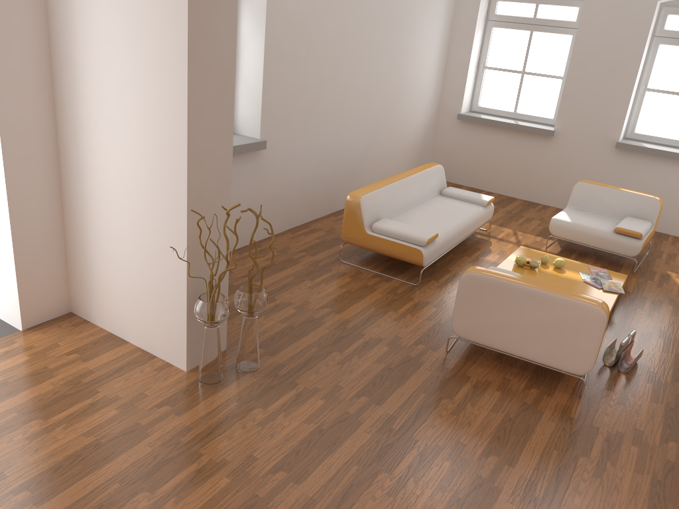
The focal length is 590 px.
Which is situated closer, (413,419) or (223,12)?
(223,12)

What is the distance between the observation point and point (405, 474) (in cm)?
294

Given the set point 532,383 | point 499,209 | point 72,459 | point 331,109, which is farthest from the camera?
point 499,209

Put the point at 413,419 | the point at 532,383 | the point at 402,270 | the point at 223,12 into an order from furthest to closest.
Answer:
the point at 402,270 > the point at 532,383 > the point at 413,419 > the point at 223,12

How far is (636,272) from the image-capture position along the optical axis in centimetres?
593

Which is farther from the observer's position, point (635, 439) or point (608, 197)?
point (608, 197)

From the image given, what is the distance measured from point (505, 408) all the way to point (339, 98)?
383cm

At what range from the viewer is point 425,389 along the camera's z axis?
3643 mm

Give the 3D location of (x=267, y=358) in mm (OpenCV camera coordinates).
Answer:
(-464, 669, 3793)

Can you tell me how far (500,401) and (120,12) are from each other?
3.08m

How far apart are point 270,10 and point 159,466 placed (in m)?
3.73

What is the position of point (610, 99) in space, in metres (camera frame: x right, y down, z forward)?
(3.34, -1.92, 7.26)

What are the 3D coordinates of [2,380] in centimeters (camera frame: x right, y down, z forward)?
(-190, 71, 331)

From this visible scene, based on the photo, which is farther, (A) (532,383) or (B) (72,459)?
(A) (532,383)

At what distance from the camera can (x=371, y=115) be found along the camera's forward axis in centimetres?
689

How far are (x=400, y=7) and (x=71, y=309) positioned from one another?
4910mm

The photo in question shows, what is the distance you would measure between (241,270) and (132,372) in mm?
1661

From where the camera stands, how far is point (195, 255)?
3341 mm

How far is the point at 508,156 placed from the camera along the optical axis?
813 cm

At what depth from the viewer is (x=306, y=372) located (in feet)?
12.1

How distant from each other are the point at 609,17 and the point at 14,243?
683 centimetres

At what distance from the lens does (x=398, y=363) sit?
3892 mm

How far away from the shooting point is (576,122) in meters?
7.54
